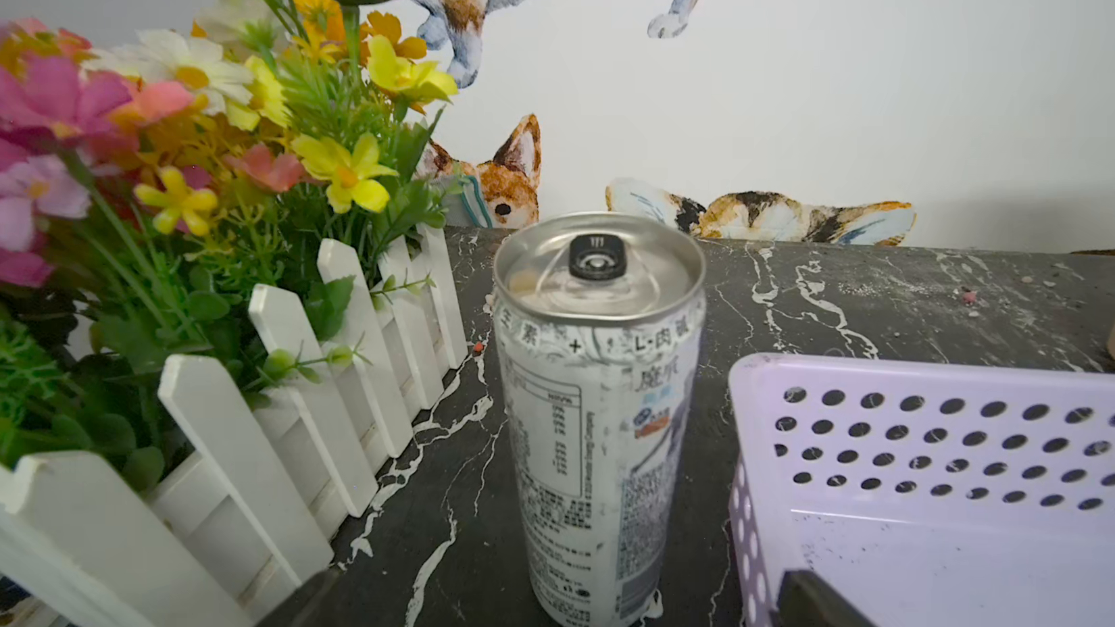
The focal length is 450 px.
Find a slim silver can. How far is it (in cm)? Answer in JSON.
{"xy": [597, 312], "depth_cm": 10.2}
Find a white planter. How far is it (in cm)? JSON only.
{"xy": [169, 571], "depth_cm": 13.7}
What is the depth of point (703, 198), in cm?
45.7
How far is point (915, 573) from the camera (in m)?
0.19
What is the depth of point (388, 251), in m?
0.22
